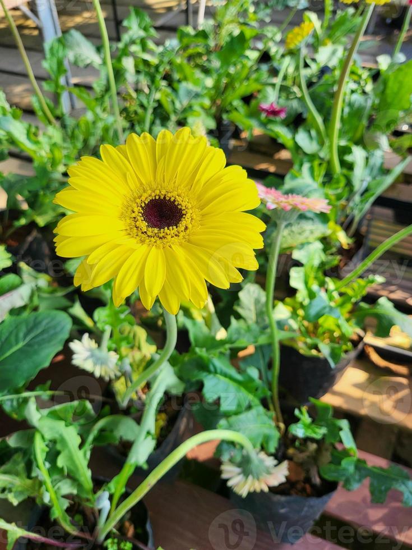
Question: The green flower stem located at (271, 317) or the yellow petal located at (88, 225): which one is farther away from the camera? Use a full sentence.
Answer: Of the green flower stem located at (271, 317) and the yellow petal located at (88, 225), the more distant from the viewpoint is the green flower stem.

Question: How far away does the pink gerbera flower located at (291, 201) sit from the point where this was shot? [metres] Use a full sentence.
Answer: The pink gerbera flower located at (291, 201) is at a depth of 0.441 metres.

Question: Depth to the green leaf located at (69, 453), please. [metres] Use a full sentence.
Answer: The estimated depth of the green leaf located at (69, 453) from the camera is 0.481 metres.

Question: what's the real distance pixel (305, 223) to the yellow petal located at (88, 225)
[metres] Use a full sentence.
Answer: Measured point to point, pixel (305, 223) and the yellow petal located at (88, 225) are 0.278 metres apart.

Question: Is pixel (183, 267) or is pixel (305, 223) the farther one from the camera? Use a full sentence.
Answer: Comparing how far pixel (183, 267) and pixel (305, 223) are from the camera, the farther is pixel (305, 223).

Question: Quick one: depth of pixel (328, 427)? [metres] Use a full sentence.
Answer: From the viewpoint of this photo, pixel (328, 427) is 0.540 metres away.

Question: What depth would a depth sensor at the camera report for pixel (172, 144)? [metres] Use a full sentence.
Answer: The depth at pixel (172, 144) is 0.409 metres.

